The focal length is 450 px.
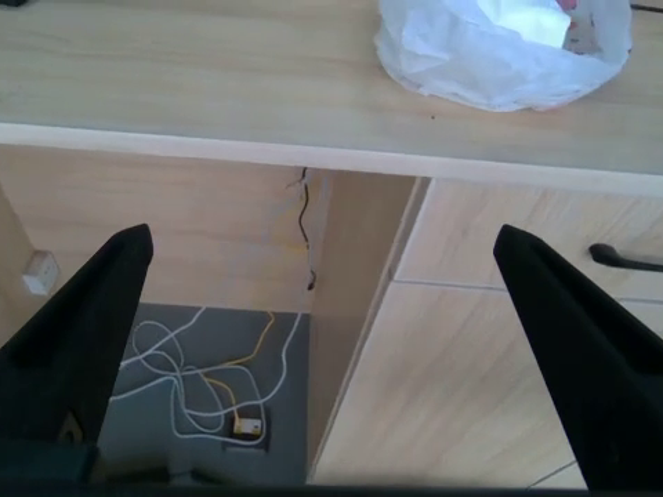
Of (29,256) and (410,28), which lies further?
(29,256)

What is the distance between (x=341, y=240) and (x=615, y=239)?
0.390m

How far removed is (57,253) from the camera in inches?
41.53

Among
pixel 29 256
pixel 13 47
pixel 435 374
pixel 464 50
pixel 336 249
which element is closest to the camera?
pixel 464 50

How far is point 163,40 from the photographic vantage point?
39.7 cm

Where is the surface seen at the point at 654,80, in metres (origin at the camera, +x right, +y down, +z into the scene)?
(0.306, -0.160, 0.461)

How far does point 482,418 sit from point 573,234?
40.9 cm

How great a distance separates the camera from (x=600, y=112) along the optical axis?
0.402 metres

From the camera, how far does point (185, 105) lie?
327mm

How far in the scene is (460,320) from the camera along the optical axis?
487mm

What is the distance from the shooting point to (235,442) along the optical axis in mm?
1069

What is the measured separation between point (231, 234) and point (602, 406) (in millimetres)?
982

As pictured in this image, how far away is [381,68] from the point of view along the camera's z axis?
40.3 centimetres

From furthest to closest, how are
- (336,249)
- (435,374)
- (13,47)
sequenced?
(336,249) → (435,374) → (13,47)

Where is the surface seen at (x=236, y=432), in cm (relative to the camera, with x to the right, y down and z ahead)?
(-23.0, 44.8, 108.0)

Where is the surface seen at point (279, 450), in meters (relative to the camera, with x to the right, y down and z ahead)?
(-0.125, 0.484, 1.071)

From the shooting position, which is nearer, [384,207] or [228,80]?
[228,80]

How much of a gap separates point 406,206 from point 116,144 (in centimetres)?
22.8

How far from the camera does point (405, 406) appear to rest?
0.657 m

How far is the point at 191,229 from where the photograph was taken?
1023mm

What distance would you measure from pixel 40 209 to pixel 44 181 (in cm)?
8.8

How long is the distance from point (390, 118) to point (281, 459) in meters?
0.945
